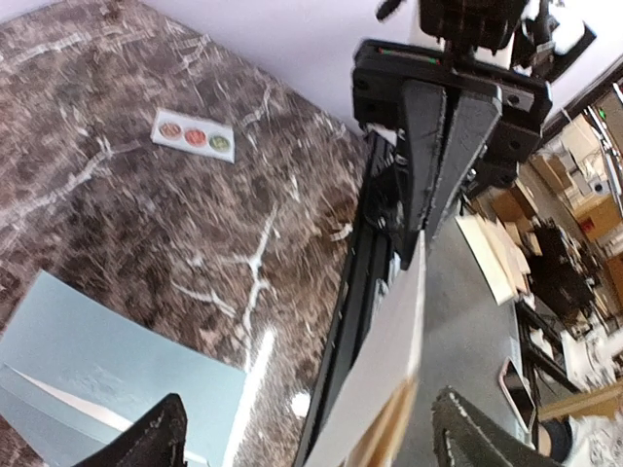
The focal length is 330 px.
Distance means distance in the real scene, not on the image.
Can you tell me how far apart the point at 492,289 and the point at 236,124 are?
0.619m

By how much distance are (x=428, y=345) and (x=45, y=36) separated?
77.9 centimetres

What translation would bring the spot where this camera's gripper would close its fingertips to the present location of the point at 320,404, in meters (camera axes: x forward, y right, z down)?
(0.229, 0.016, 0.124)

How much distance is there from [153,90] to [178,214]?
22.0cm

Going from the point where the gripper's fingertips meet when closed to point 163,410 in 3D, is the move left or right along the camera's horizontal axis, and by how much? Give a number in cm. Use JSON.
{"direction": "left", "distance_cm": 4.1}

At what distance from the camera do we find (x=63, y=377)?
206 millimetres

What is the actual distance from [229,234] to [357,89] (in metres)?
0.259

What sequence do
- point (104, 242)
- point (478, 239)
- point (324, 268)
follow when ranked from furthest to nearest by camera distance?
point (478, 239) > point (324, 268) > point (104, 242)

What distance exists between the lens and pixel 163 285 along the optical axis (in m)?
0.301

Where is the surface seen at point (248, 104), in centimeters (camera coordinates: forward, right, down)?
(53.0, -9.2, -21.9)

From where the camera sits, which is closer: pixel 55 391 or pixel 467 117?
pixel 467 117

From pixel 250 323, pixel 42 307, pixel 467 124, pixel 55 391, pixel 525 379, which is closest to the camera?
pixel 467 124

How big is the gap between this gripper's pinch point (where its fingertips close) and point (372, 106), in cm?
14.6

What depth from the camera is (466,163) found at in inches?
4.87

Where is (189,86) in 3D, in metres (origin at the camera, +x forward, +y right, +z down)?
(0.474, -0.181, -0.236)

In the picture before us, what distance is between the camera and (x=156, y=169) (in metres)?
0.364

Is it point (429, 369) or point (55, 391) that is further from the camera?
point (429, 369)

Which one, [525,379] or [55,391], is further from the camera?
[525,379]

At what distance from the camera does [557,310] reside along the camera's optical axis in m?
2.913

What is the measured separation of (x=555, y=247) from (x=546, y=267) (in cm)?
23.7

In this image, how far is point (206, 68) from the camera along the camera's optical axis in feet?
1.720

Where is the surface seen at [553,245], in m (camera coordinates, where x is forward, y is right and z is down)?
(2.765, 2.563, 0.111)

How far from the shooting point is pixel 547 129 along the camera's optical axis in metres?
0.578

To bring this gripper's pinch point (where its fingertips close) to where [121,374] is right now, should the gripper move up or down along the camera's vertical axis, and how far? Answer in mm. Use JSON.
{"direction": "down", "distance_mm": 63}

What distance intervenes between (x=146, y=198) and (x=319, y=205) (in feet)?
0.806

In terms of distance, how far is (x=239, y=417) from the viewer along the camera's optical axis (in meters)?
0.271

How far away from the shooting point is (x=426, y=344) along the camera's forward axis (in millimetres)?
451
